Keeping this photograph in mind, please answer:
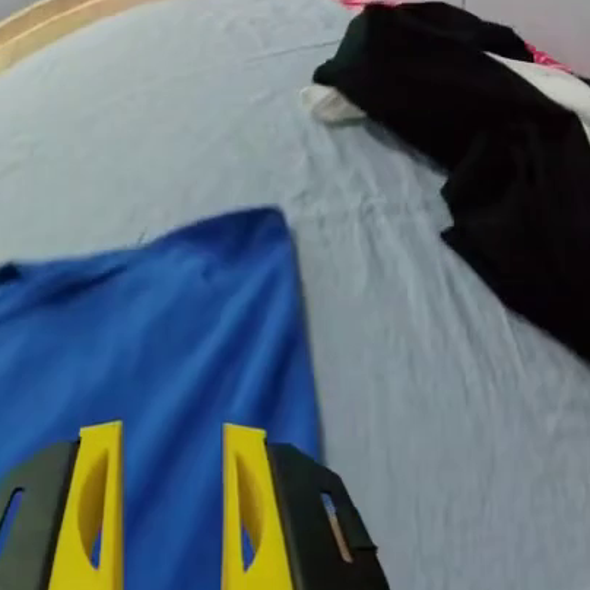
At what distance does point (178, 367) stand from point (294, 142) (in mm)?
312

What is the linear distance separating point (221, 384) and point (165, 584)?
0.15 metres

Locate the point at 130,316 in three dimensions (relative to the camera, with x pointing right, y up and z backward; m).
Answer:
(-0.144, -0.014, -0.348)

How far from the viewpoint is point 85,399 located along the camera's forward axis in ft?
1.00

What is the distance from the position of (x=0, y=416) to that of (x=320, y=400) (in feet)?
0.97

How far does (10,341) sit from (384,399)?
1.192 ft

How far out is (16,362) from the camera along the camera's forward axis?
1.106 ft

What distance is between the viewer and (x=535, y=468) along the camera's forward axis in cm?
28.2

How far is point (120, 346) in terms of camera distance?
0.33m

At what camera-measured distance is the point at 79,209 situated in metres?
0.46

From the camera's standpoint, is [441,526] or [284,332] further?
[284,332]

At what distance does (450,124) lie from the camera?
1.328 ft

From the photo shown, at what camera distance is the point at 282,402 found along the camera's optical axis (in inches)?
11.75

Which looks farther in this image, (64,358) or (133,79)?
(133,79)

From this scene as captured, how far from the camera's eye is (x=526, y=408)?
0.31 meters

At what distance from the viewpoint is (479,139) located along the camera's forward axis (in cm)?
37.2

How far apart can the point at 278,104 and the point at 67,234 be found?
0.32 meters

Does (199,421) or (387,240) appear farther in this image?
(387,240)

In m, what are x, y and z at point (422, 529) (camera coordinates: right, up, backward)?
(0.100, -0.155, -0.258)

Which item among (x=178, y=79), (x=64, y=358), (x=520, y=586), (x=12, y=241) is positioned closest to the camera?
(x=520, y=586)

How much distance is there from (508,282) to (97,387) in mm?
367

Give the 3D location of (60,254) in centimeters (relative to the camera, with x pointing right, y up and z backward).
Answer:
(-25.6, 6.0, -42.2)

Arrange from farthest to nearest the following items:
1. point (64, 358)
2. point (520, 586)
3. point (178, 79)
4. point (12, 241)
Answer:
1. point (178, 79)
2. point (12, 241)
3. point (64, 358)
4. point (520, 586)
